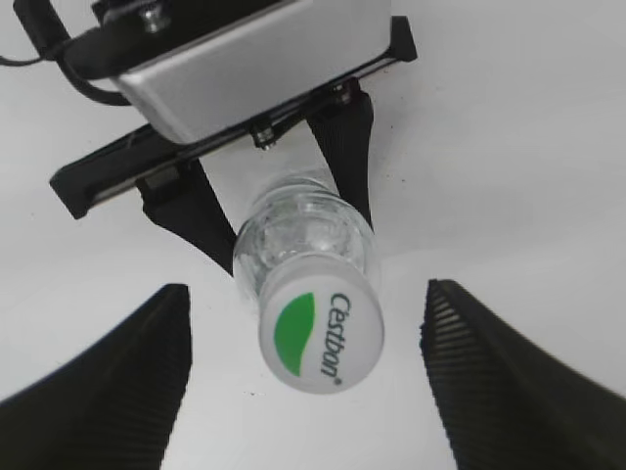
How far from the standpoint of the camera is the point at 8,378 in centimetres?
29.0

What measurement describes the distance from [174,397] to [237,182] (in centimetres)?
18.7

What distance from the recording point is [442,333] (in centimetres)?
10.7

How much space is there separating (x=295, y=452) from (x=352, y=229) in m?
0.20

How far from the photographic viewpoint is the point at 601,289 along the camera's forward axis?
30.2 cm

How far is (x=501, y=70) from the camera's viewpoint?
0.28 metres

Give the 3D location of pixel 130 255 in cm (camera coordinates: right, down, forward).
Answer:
(-10.9, 2.2, 28.5)

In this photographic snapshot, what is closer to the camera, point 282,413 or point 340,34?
point 340,34

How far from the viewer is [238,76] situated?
0.378ft

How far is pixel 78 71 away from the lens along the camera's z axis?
112 millimetres

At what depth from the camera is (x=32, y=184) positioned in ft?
0.91

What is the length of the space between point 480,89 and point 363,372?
217 mm

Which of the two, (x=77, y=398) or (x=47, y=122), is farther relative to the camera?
(x=47, y=122)

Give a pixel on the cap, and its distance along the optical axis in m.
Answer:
(322, 343), 0.116 m

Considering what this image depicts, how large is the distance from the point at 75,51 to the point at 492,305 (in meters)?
0.27

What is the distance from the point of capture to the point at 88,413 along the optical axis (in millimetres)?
69

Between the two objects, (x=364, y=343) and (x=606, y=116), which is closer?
(x=364, y=343)

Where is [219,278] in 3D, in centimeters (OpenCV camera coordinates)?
(-5.8, 3.7, 28.9)
